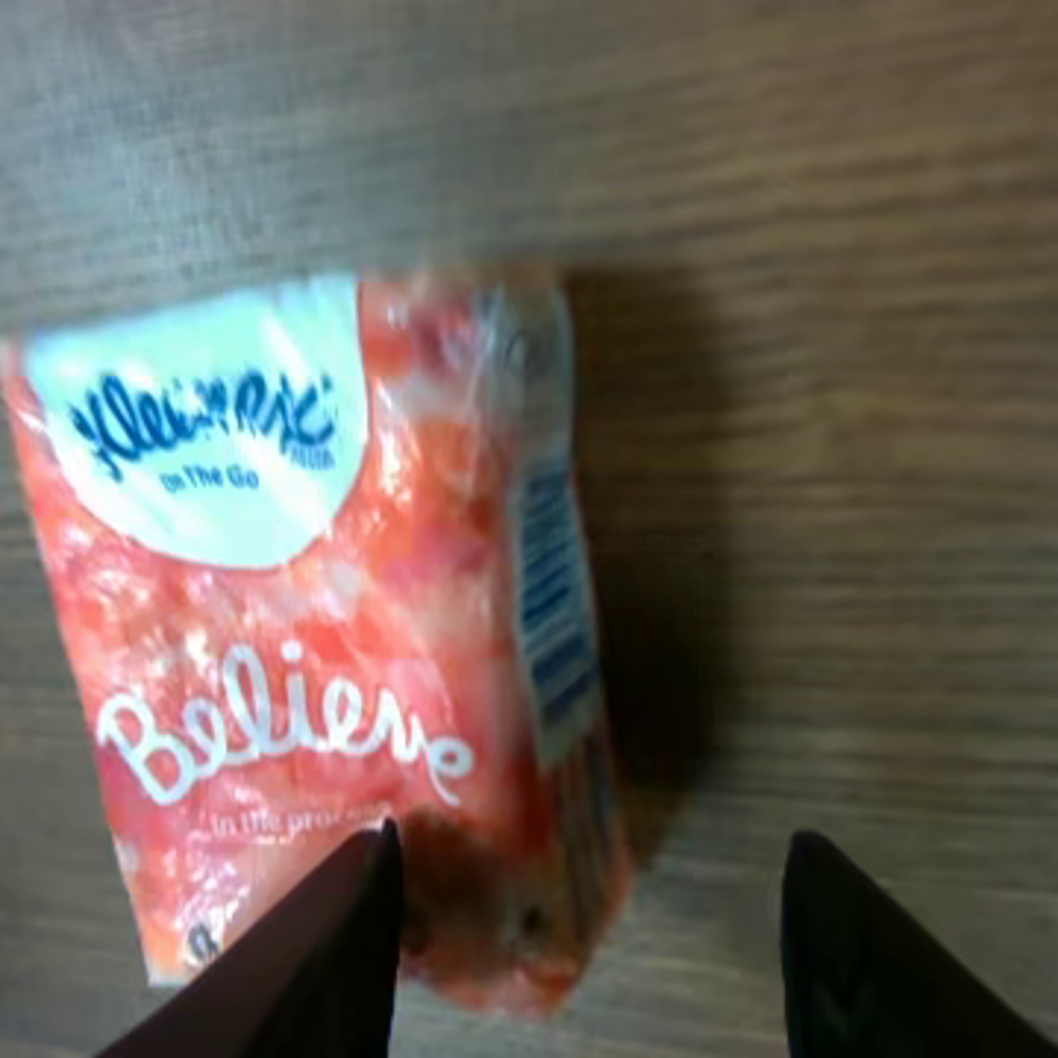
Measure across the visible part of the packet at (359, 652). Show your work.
Physical span ≈ 5.5 cm
Endpoints: (76, 683), (594, 627)
Apparent span = √((594 − 76)² + (683 − 627)²) = 521 px
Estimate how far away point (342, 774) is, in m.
0.09
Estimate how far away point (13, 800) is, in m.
0.15
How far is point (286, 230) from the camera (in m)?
0.11
